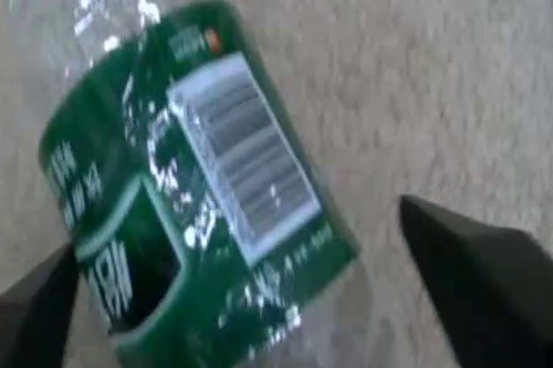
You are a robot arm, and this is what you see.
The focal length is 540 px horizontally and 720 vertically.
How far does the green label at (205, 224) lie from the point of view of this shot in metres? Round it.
approx. 0.09 m
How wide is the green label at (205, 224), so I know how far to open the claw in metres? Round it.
approx. 0.04 m
